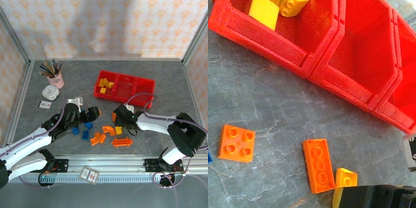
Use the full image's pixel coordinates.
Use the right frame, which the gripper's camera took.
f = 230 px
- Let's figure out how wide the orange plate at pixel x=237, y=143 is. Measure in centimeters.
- Approximately 3.3 centimeters.
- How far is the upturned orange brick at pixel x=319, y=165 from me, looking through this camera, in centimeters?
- Approximately 28.7 centimeters.
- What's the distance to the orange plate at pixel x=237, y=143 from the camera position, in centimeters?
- Approximately 22.4 centimeters.
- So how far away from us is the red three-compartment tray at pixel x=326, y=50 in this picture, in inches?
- Approximately 10.5 inches.
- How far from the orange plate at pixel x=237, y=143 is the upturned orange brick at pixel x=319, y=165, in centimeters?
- Approximately 10.6 centimeters.
